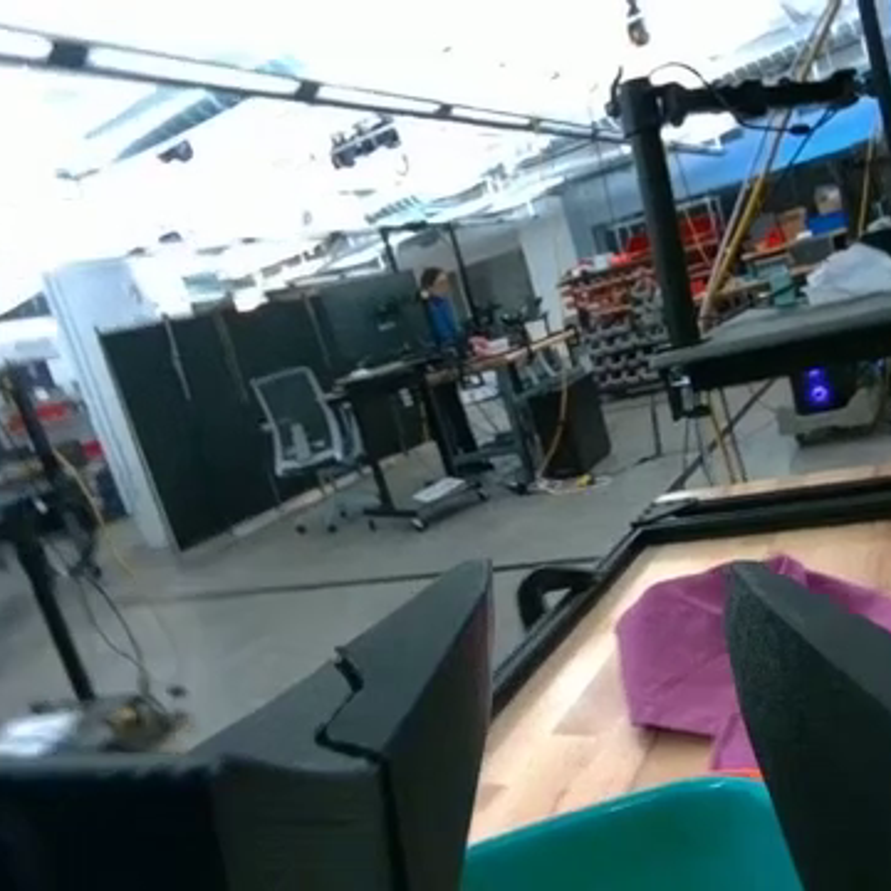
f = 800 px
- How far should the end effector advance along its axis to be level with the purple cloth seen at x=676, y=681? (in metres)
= 0.345
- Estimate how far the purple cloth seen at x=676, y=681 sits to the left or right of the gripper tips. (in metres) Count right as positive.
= 0.078
